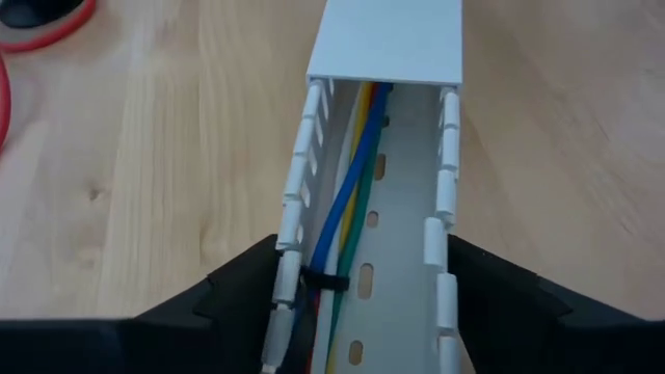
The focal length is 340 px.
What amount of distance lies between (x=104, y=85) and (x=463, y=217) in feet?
0.688

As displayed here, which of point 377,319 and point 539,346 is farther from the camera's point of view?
point 377,319

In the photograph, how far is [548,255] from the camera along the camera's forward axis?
125 millimetres

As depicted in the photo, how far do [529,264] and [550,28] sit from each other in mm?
134

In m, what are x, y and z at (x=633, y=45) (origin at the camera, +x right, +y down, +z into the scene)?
(0.150, -0.073, 0.168)

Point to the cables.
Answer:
[344, 197]

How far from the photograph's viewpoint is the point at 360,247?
129 millimetres

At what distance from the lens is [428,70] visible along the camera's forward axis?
10.6cm

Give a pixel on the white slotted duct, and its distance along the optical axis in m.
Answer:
[400,198], 0.136 m

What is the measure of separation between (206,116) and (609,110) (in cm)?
19.3

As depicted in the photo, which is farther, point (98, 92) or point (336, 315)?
point (98, 92)

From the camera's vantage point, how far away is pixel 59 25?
0.226 m

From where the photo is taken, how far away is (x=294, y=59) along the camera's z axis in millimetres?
188

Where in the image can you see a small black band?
(324,283)

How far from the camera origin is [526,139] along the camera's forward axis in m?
0.149

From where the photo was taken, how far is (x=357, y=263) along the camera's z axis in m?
0.127

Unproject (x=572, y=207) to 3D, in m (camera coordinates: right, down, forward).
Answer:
(0.094, 0.007, 0.132)

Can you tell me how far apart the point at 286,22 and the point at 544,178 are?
16.6 centimetres

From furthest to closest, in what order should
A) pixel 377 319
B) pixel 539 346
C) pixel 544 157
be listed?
1. pixel 544 157
2. pixel 377 319
3. pixel 539 346

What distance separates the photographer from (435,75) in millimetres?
105
